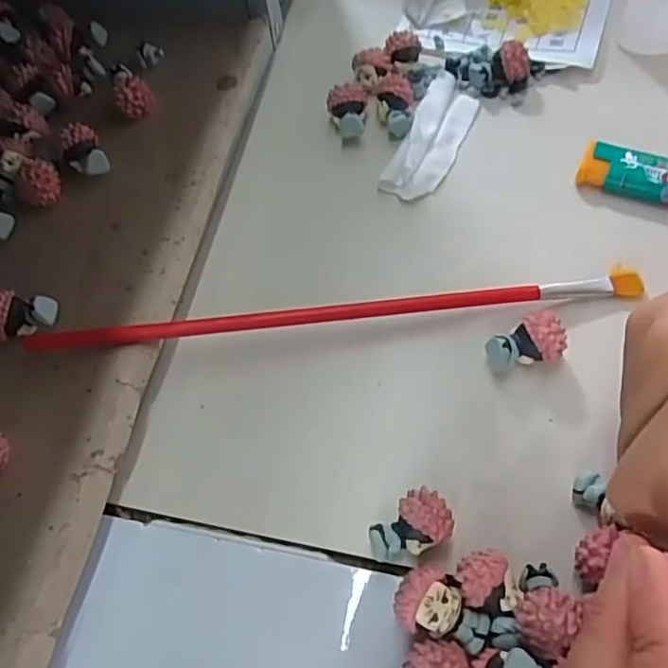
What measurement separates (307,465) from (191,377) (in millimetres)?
62

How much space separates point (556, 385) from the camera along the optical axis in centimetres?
23.8

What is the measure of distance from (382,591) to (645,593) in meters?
0.107

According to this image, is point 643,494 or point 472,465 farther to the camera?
point 472,465

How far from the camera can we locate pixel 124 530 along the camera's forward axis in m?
0.227

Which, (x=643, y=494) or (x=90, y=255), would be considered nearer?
(x=643, y=494)

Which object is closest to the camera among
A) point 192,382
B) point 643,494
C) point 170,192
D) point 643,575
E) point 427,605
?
point 643,575

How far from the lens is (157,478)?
236 mm

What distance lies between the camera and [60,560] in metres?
0.210

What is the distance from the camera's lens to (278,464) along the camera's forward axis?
9.27 inches

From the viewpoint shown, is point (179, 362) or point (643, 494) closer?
point (643, 494)

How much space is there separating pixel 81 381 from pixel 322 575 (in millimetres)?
118

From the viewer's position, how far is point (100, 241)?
27.5cm

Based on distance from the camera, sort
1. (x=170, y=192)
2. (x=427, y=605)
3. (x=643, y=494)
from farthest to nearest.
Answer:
1. (x=170, y=192)
2. (x=427, y=605)
3. (x=643, y=494)

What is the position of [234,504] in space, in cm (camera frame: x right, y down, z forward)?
(-3.7, 6.4, 22.9)

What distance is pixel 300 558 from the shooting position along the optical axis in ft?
0.713

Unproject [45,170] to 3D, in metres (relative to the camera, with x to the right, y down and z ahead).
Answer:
(-0.130, -0.073, 0.276)

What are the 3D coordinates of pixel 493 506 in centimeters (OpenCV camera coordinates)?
(5.7, 6.2, 21.9)

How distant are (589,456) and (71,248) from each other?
232 mm

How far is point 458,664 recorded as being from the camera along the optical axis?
0.181 meters

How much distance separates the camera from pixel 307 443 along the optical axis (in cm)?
23.8

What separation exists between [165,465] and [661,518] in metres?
0.172
